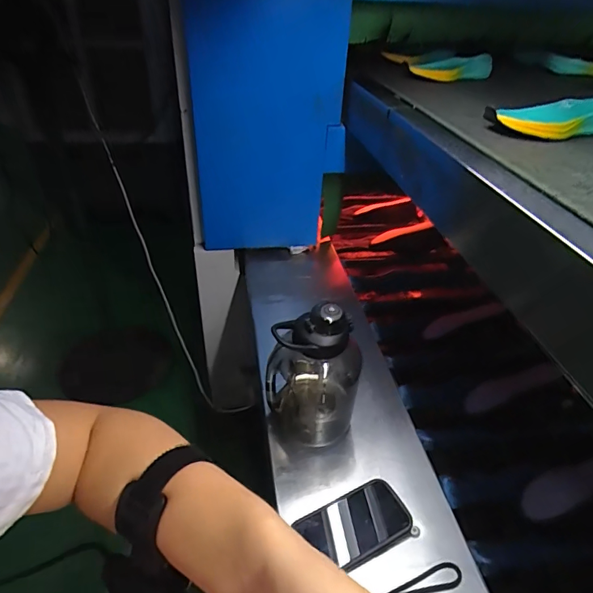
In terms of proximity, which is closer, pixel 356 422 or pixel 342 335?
pixel 342 335

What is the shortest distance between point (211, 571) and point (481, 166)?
465 millimetres

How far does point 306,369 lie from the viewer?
28.31 inches

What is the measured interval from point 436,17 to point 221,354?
1050mm

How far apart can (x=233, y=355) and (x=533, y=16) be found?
115.2 centimetres

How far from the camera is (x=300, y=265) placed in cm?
107.1

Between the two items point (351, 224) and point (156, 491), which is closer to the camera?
point (156, 491)

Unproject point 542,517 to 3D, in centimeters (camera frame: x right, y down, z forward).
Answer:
(35.3, 31.7, 62.1)

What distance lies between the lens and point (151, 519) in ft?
0.853

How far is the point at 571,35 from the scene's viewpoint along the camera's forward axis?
1011 mm

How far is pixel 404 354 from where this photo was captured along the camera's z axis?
3.097 feet

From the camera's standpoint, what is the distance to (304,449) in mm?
670

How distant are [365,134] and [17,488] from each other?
751 millimetres

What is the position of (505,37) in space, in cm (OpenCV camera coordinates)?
(49.2, -60.8, 101.5)

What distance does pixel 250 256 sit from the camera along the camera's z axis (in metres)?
1.105

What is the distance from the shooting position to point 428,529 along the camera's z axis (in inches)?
22.92

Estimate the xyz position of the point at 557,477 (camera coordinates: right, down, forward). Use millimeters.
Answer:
(401, 278, 664)

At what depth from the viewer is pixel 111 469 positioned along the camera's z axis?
0.920 feet

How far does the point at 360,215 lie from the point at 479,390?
767 millimetres

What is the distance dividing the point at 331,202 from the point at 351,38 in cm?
36.8

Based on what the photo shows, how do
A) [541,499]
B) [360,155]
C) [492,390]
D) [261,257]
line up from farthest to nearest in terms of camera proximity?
[261,257]
[360,155]
[492,390]
[541,499]

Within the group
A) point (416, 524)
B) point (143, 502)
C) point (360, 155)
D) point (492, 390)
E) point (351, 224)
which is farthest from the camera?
point (351, 224)

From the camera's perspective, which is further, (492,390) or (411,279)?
(411,279)
